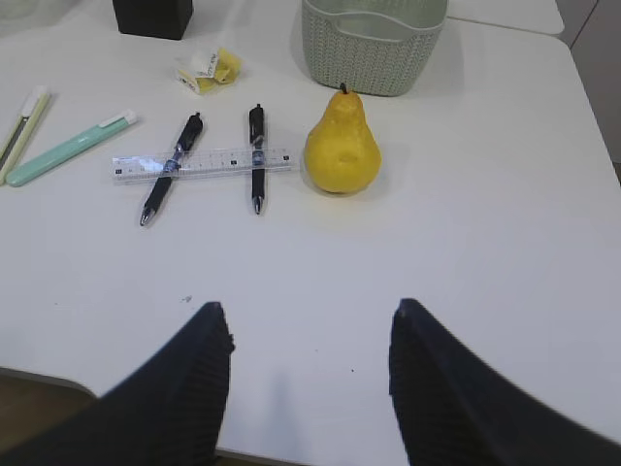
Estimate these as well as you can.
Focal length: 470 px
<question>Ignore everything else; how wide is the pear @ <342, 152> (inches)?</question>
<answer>approximately 2.6 inches</answer>
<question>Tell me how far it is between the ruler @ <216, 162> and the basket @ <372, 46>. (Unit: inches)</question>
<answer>approximately 7.8 inches</answer>
